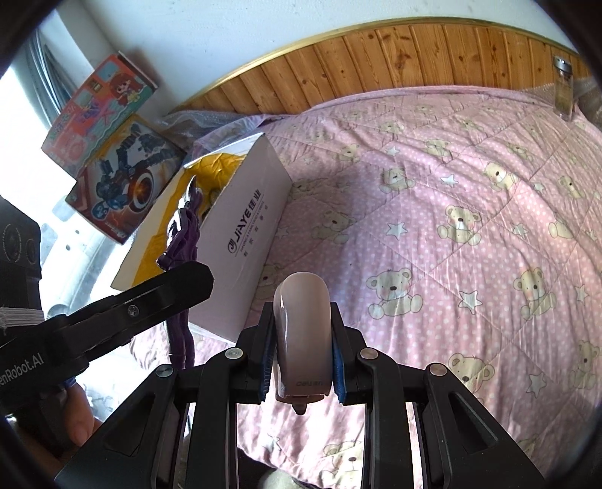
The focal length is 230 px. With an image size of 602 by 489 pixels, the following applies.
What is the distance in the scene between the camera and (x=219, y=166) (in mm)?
426

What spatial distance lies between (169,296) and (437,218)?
0.30 meters

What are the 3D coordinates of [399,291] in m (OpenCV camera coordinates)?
(0.110, 0.046, 0.233)

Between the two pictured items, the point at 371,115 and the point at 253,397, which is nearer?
the point at 253,397

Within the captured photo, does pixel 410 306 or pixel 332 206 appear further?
pixel 332 206

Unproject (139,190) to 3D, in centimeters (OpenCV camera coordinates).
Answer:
(-58.2, -21.7, 68.8)

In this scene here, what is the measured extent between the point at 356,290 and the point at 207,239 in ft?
0.58

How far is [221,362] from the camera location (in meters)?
0.07

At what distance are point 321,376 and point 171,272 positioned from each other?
0.07 m

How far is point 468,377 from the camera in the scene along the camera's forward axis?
0.15 m

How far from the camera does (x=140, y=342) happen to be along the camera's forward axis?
1.183 ft

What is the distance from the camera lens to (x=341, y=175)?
38.7 centimetres

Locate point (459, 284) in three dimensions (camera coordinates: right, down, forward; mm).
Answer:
(172, 38, 203)

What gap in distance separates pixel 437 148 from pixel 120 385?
78.0cm

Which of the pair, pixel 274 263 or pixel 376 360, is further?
pixel 274 263

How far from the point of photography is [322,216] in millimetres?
348

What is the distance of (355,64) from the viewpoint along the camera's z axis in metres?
0.47

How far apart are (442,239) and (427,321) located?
0.10m

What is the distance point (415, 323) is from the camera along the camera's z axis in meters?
0.20

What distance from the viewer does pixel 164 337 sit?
0.34 metres

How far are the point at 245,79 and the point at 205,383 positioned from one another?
0.82 meters

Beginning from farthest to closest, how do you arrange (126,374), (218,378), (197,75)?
(197,75), (126,374), (218,378)

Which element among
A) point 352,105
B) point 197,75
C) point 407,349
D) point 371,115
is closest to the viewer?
point 407,349
